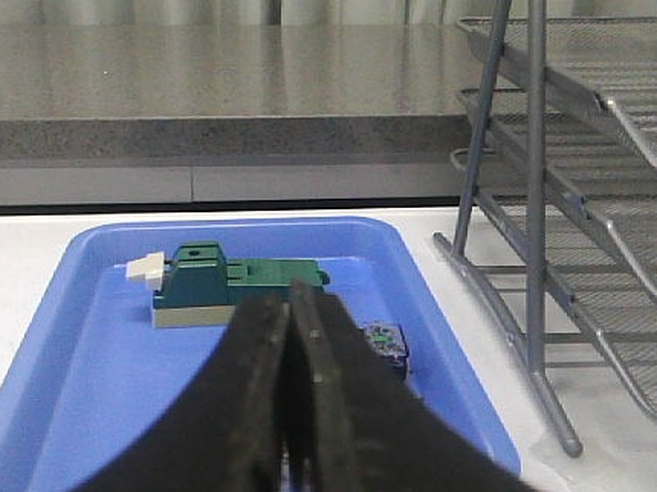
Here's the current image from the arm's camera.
Q1. depth of the point at x=2, y=246
A1. In this image, the depth of the point at x=2, y=246 is roughly 64.3 cm.

Q2. Work out how far the point at x=312, y=459 is from the camera's viewpoint.
A2. In this image, the depth of the point at x=312, y=459 is roughly 8.6 cm.

Q3. Estimate the extra distance from the camera to the point at x=196, y=199 compared with the point at x=436, y=459.
A3. The range offset of the point at x=196, y=199 beyond the point at x=436, y=459 is 65.2 cm.

Q4. Next: the point at x=589, y=335 or the point at x=561, y=330, which is closer to the camera?
A4. Of the point at x=589, y=335 and the point at x=561, y=330, the camera is closer to the point at x=589, y=335.

Q5. Is the point at x=17, y=25 less than 300 cm out from the lens?
A5. Yes

Q6. how far is it the point at x=17, y=25 to the point at x=2, y=246
A6. Measured point to point, the point at x=17, y=25 and the point at x=2, y=246 are 73.1 cm apart.

Q7. How far is the point at x=312, y=459 from the point at x=561, y=330?
A7. Straight-line distance, the point at x=312, y=459 to the point at x=561, y=330: 46.2 cm.

